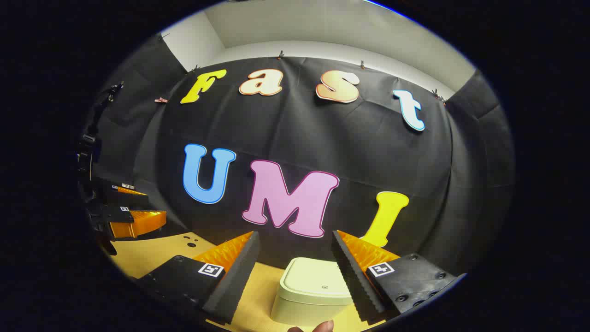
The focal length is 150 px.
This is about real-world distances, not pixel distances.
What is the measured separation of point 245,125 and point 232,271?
2.057 ft

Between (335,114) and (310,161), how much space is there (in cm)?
24.4

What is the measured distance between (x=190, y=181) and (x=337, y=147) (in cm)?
69.0

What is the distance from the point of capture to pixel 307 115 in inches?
21.99

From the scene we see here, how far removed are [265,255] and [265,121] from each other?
702 millimetres

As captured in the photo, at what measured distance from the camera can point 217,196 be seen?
58.5 centimetres

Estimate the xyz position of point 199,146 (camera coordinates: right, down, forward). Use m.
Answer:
(-0.446, -0.135, 0.572)

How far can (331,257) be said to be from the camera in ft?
1.745

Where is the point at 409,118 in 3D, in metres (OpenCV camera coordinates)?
(0.524, -0.282, 0.485)

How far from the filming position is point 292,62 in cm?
59.1

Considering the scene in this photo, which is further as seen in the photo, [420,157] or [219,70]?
[219,70]

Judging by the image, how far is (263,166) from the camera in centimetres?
56.5

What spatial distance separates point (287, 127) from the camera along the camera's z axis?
0.564m

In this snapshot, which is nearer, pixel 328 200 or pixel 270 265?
pixel 328 200

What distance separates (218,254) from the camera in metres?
0.085

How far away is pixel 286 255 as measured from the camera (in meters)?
0.572

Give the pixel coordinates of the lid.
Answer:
(318, 281)

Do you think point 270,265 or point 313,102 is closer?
point 313,102
